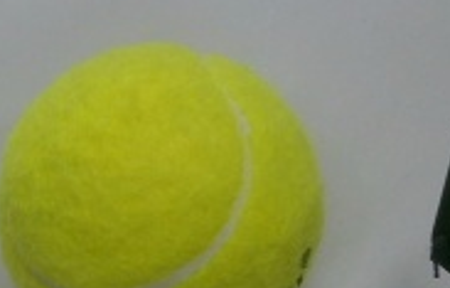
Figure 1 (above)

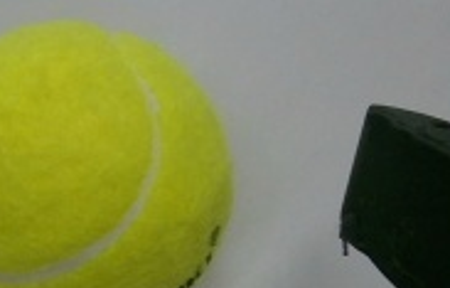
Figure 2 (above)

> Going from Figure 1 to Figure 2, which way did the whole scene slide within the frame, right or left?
left
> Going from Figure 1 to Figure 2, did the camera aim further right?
yes
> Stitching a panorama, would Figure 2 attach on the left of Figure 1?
no
